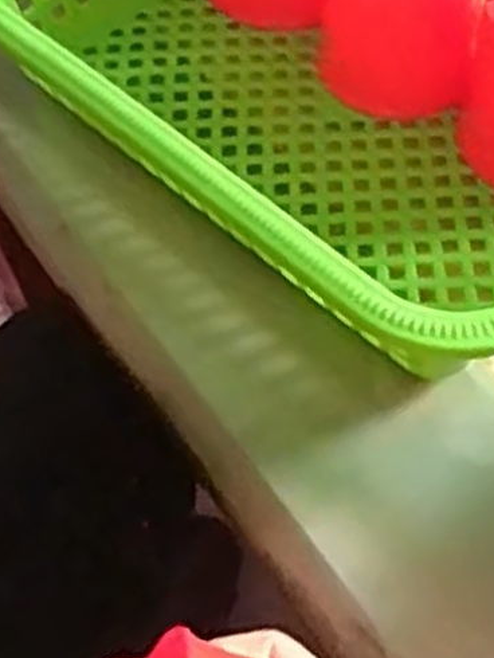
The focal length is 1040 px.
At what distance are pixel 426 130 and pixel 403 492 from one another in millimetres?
157

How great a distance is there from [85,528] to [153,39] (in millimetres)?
229

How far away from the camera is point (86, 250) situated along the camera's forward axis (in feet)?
1.37

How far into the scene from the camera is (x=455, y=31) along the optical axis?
395mm

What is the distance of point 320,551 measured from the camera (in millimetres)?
347

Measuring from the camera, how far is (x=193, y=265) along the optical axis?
1.323ft

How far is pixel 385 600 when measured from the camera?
1.102 ft

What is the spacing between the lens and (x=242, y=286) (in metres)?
0.40

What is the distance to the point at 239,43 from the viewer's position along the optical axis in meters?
0.46

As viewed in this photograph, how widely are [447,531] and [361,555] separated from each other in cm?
2.9

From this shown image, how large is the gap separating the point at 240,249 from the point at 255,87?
8.5 cm

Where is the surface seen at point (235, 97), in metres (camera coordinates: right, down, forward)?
(-0.005, -0.100, 0.445)

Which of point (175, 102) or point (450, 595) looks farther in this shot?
point (175, 102)

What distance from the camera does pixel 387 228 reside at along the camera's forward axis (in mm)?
400

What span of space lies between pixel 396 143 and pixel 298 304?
8.6cm

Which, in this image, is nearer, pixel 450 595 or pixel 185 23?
pixel 450 595

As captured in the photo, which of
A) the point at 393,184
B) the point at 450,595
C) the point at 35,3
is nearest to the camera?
the point at 450,595

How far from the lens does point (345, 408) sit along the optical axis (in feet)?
1.22

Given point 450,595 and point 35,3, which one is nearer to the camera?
point 450,595

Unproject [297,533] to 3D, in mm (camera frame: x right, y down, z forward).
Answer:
(17, 67, 351)

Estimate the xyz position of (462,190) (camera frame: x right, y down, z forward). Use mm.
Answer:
(86, -55, 407)

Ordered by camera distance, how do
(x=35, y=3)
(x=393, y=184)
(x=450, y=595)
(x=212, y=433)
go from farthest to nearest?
(x=35, y=3)
(x=393, y=184)
(x=212, y=433)
(x=450, y=595)
